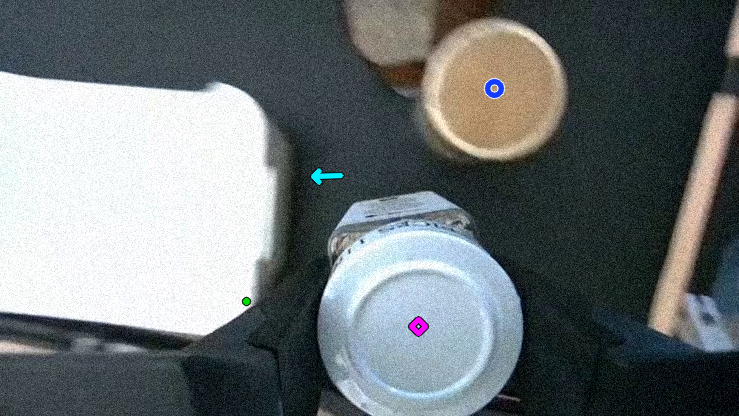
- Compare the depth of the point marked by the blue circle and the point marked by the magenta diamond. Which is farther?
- The point marked by the blue circle.
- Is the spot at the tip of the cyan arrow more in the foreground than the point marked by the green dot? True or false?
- False.
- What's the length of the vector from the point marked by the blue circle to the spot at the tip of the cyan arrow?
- Around 15.7 cm.
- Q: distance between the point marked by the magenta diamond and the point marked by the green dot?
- Around 16.6 cm.
